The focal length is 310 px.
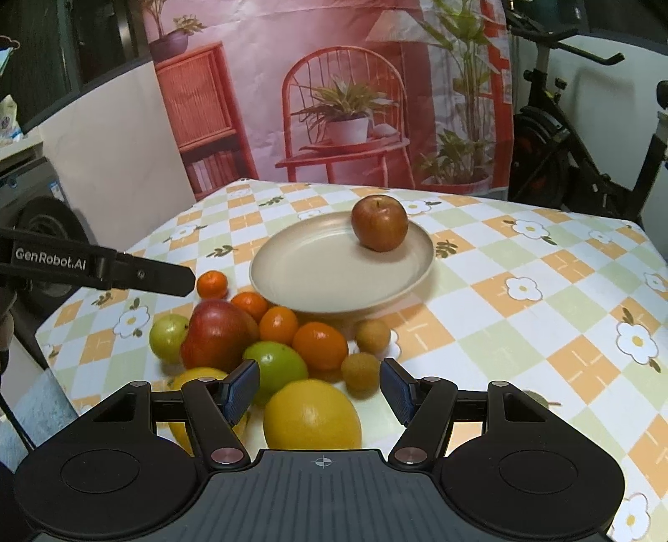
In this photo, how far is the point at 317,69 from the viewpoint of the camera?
75.8 cm

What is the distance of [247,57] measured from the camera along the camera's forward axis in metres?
0.69

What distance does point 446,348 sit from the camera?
0.760 feet

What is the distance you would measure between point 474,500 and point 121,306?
1.459ft

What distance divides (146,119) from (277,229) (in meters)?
0.98

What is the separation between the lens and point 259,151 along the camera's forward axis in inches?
34.46

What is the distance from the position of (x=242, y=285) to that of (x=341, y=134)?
29.58 inches

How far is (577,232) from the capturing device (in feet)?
1.06

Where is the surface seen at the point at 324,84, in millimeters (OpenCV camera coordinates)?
(17, -626, 792)

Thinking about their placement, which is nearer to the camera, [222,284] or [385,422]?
[385,422]

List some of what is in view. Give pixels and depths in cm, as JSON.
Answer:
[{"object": "big yellow citrus", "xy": [312, 415], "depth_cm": 15.8}, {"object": "smaller green fruit", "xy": [168, 337], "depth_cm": 24.9}]

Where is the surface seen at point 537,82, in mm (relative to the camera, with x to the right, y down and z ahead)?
(867, -831, 795)

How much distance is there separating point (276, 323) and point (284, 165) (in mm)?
806

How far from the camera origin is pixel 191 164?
2.759 feet

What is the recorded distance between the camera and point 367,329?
23.5 cm

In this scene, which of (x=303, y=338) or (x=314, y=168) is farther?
(x=314, y=168)

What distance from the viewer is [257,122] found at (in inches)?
32.29

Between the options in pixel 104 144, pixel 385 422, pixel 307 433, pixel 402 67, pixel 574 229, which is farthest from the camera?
pixel 104 144
